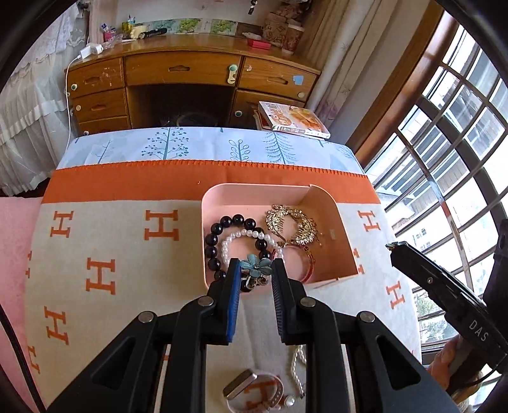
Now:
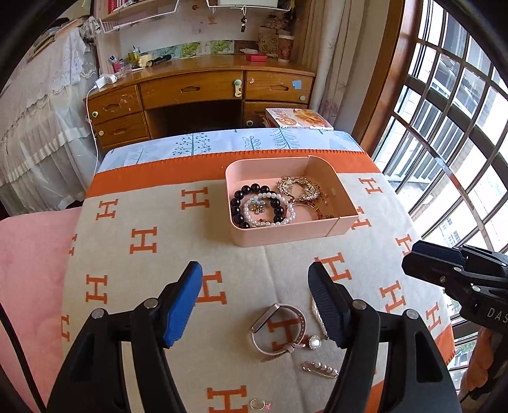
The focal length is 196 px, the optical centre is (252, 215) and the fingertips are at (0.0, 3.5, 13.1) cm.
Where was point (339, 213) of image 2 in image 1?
[336, 264]
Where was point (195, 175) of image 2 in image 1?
[165, 190]
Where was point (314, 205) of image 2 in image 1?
[307, 248]
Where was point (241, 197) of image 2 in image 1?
[219, 232]
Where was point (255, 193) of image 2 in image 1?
[237, 226]
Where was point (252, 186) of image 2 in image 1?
[234, 218]
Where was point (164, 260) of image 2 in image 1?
[124, 306]
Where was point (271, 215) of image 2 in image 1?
[255, 260]
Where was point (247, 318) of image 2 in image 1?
[220, 377]
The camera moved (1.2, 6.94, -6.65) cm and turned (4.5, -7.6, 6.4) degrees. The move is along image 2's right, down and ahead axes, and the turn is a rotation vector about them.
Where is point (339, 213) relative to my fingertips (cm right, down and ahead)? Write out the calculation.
Match in image 1: (336, 264)
Lens distortion: small
Corrected for the turn = (336, 264) rotated by (-4.5, 7.6, -6.4) degrees = (378, 273)
Shift in y = 273 - 213 = 60 px
Pixels from centre = 273 - 215 = 58 px
Depth = (focal length * move down - pixels from centre * move ahead) / shift = (196 * 6.94 - 58 * (-6.65)) / 60 = (1360.24 - (-385.7)) / 60 = 1745.94 / 60 = 29.1 cm
Right of the camera ≈ 13.9 cm
Down from the camera ≈ -0.4 cm
From the fingertips = (right, down, depth) - fingertips = (13.9, -0.4, 29.1) - (0.0, 3.5, 13.1) = (13.9, -3.9, 16.0) cm
Would closing now pinch that exact spot? no
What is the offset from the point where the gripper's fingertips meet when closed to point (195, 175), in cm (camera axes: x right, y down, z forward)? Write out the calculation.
Match in image 1: (165, 190)
Lens distortion: small
Corrected for the turn = (165, 190) rotated by (-4.5, 7.6, -6.4) degrees = (194, 214)
Shift in y = 214 - 175 = 39 px
Pixels from centre = 214 - 215 = -1 px
Depth = (focal length * move down - pixels from centre * move ahead) / shift = (196 * 6.94 - (-1) * (-6.65)) / 39 = (1360.24 - 6.65) / 39 = 1353.59 / 39 = 34.7 cm
Right of the camera ≈ -10.7 cm
Down from the camera ≈ -7.5 cm
From the fingertips = (right, down, depth) - fingertips = (-10.7, -7.5, 34.7) - (0.0, 3.5, 13.1) = (-10.7, -11.0, 21.6) cm
Would closing now pinch that exact spot? no
